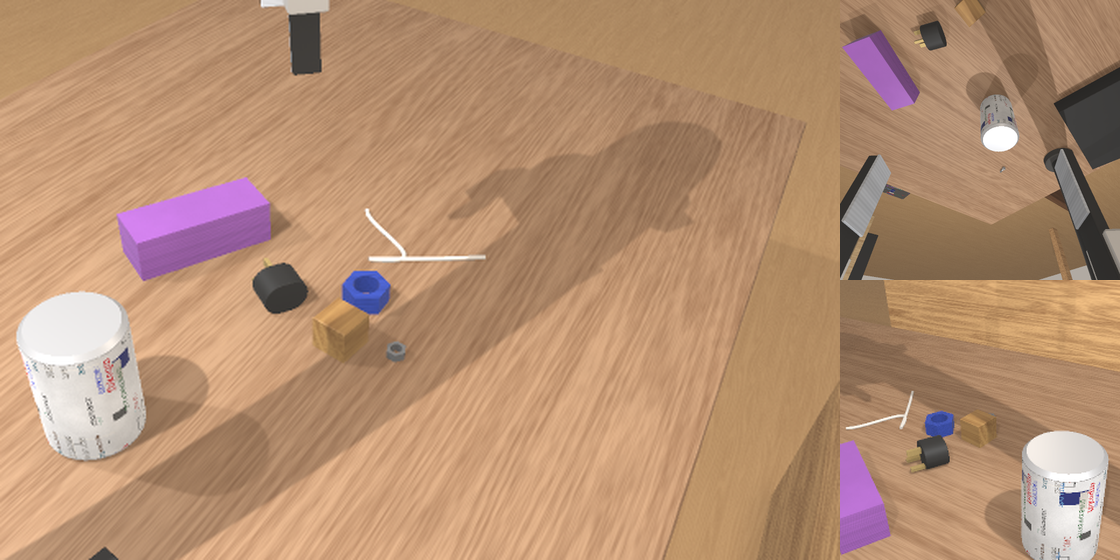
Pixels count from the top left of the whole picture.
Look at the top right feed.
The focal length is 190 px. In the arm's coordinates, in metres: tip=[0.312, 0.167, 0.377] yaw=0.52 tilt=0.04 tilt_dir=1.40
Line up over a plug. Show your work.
Plug: pixel (931, 36)
Spot straight below the gripper: (975, 34)
Error right in the image ~ -0.072 m
Error up in the image ~ 0.007 m
Image right, in the arm's axes = (cos(yaw), sin(yaw)) = (cos(0.52), sin(0.52)) = (0.868, 0.497)
Image up, in the arm's axes = (-sin(yaw), cos(yaw)) = (-0.497, 0.868)
Move = error right * image right + error up * image up = -0.072 * (0.868, 0.497) + 0.007 * (-0.497, 0.868) = (-0.066, -0.030) m
New position = tip + move = (0.312, 0.167) + (-0.066, -0.030) = (0.246, 0.137) m
Length of the move = sqrt((-0.066)**2 + (-0.030)**2) = 0.072 m
Lined up before moving (within 0.02 m)? 0.072 >= 0.02, so no
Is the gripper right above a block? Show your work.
Block: pixel (970, 8)
Spot straight below the gripper: (975, 34)
Error right in the image ~ -0.006 m
Error up in the image ~ 0.045 m
Image right, in the arm's axes = (cos(yaw), sin(yaw)) = (cos(0.52), sin(0.52)) = (0.868, 0.497)
Image up, in the arm's axes = (-sin(yaw), cos(yaw)) = (-0.497, 0.868)
Move = error right * image right + error up * image up = -0.006 * (0.868, 0.497) + 0.045 * (-0.497, 0.868) = (-0.028, 0.036) m
New position = tip + move = (0.312, 0.167) + (-0.028, 0.036) = (0.284, 0.203) m
Length of the move = sqrt((-0.028)**2 + 0.036**2) = 0.046 m
Lined up (within 0.02 m)? 0.046 >= 0.02, so no
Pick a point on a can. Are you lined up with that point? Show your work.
Can: pixel (998, 123)
Spot straight below the gripper: (975, 34)
Error right in the image ~ 0.033 m
Error up in the image ~ -0.128 m
Image right, in the arm's axes = (cos(yaw), sin(yaw)) = (cos(0.52), sin(0.52)) = (0.868, 0.497)
Image up, in the arm's axes = (-sin(yaw), cos(yaw)) = (-0.497, 0.868)
Move = error right * image right + error up * image up = 0.033 * (0.868, 0.497) + (-0.128) * (-0.497, 0.868) = (0.092, -0.095) m
New position = tip + move = (0.312, 0.167) + (0.092, -0.095) = (0.404, 0.072) m
Length of the move = sqrt(0.092**2 + (-0.095)**2) = 0.132 m
Lined up (within 0.02 m)? 0.132 >= 0.02, so no
